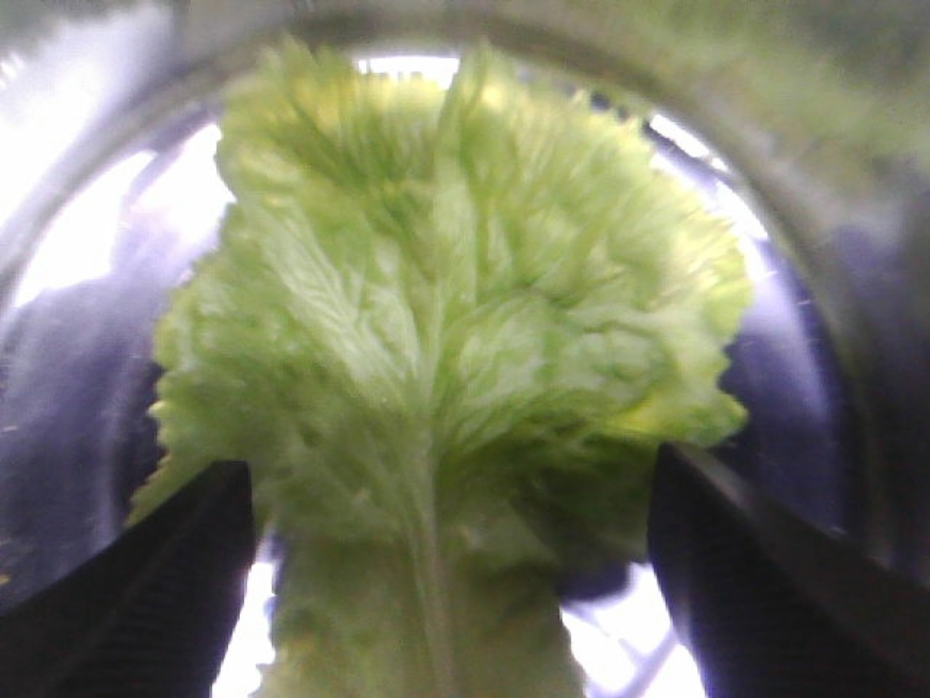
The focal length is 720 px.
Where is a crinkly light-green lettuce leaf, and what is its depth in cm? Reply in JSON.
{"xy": [465, 291], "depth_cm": 11.8}
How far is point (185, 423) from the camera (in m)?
0.13
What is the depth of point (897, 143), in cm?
11.9
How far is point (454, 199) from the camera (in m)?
0.12
